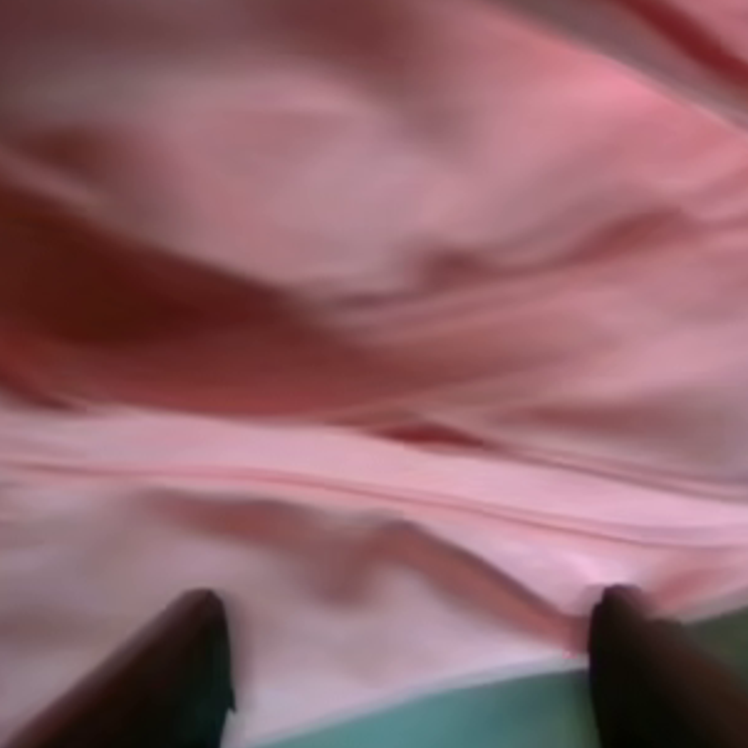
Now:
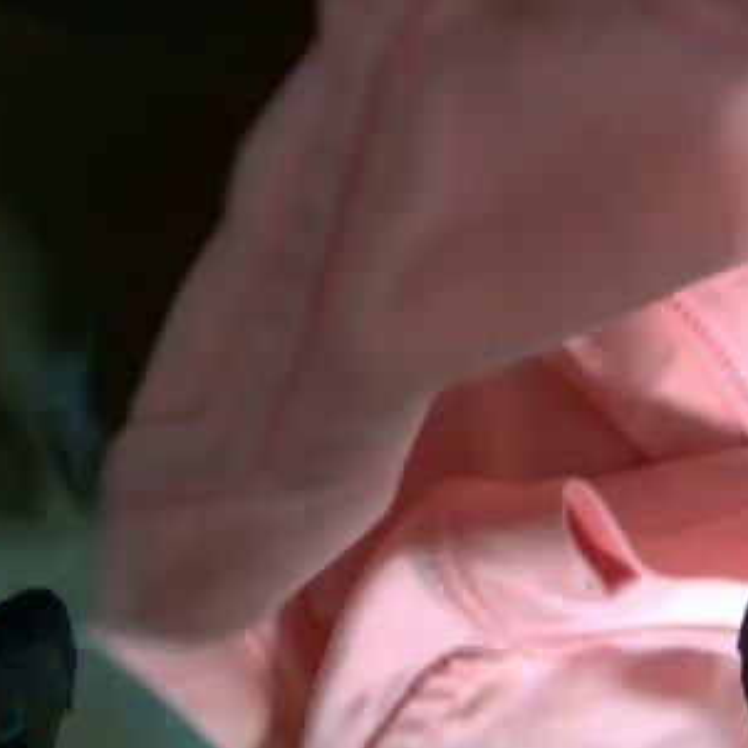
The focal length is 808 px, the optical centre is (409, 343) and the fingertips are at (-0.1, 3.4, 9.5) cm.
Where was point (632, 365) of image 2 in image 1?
[137, 217]
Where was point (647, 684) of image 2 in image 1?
[233, 525]
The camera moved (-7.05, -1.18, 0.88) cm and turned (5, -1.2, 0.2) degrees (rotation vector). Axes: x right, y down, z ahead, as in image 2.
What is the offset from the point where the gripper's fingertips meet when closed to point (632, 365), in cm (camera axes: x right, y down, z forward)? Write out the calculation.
In image 1: (137, 217)
Lens distortion: small
With the camera's turn undone = (137, 217) rotated by (-5, 1.2, -0.2) degrees = (158, 290)
Parallax in x = 158 - 632 = -474 px
Pixels from centre = 158 - 409 = -251 px
Depth = (focal length · move right - pixels from centre · move ahead) / parallax = (808 · (-7.05) - (-251) · 0.88) / (-474) = (-5696.4 - (-220.88)) / (-474) = -5475.52 / (-474) = 11.6 cm
Right of the camera = (x - centre x) · depth / focal length = (632 - 409) · 11.6 / 808 = 3.2 cm
Down from the camera = (y - centre y) · depth / focal length = (365 - 343) · 11.6 / 808 = 0.3 cm
Offset = (right, down, depth) - fingertips = (3.2, 0.3, 11.6) - (-0.1, 3.4, 9.5) = (3.3, -3.1, 2.1) cm
Between the fingers? no
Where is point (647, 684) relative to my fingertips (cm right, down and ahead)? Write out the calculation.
In image 1: (233, 525)
Lens distortion: small
With the camera's turn undone = (233, 525) rotated by (-5, 1.2, -0.2) degrees = (247, 600)
Parallax in x = 247 - 647 = -400 px
Pixels from centre = 247 - 409 = -162 px
Depth = (focal length · move right - pixels from centre · move ahead) / parallax = (808 · (-7.05) - (-162) · 0.88) / (-400) = (-5696.4 - (-142.56)) / (-400) = -5553.84 / (-400) = 13.9 cm
Right of the camera = (x - centre x) · depth / focal length = (647 - 409) · 13.9 / 808 = 4.1 cm
Down from the camera = (y - centre y) · depth / focal length = (684 - 343) · 13.9 / 808 = 5.9 cm
Offset = (right, down, depth) - fingertips = (4.1, 5.9, 13.9) - (-0.1, 3.4, 9.5) = (4.2, 2.5, 4.4) cm
Between the fingers? no
